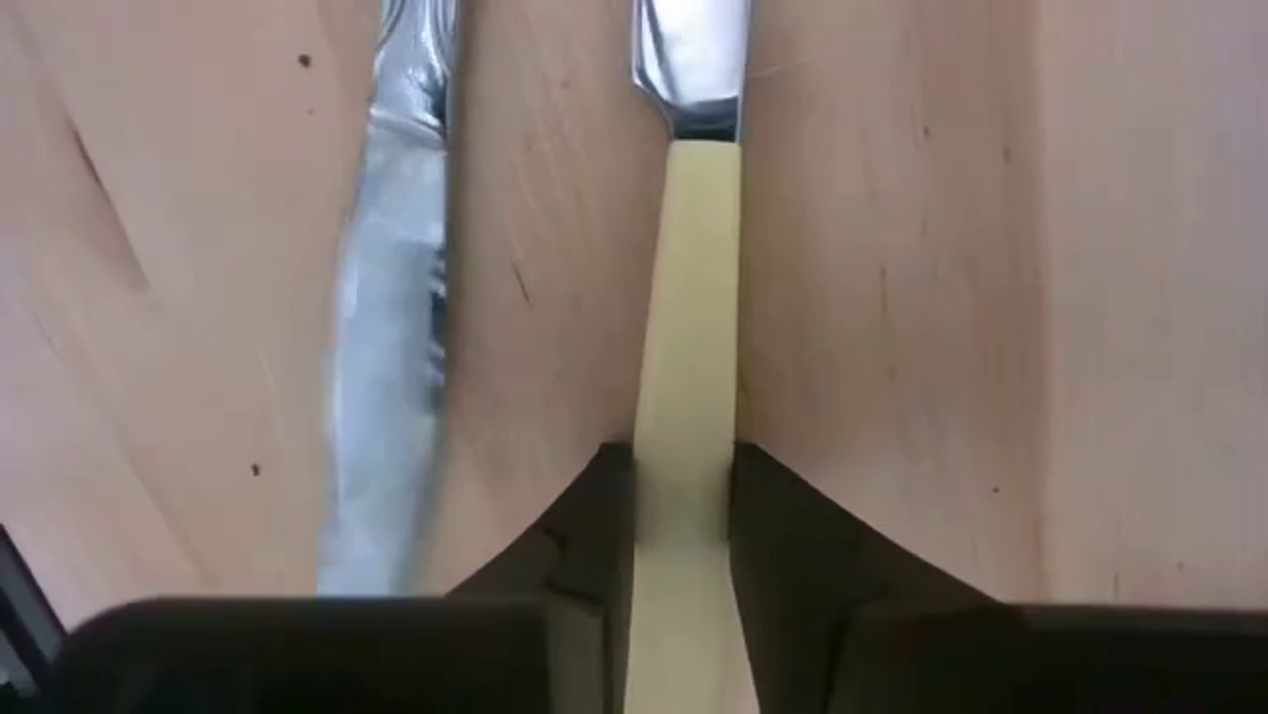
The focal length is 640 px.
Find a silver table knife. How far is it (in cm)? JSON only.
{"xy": [389, 310], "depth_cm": 8.9}
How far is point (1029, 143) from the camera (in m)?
0.072
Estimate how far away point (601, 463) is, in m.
0.094
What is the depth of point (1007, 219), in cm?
7.2
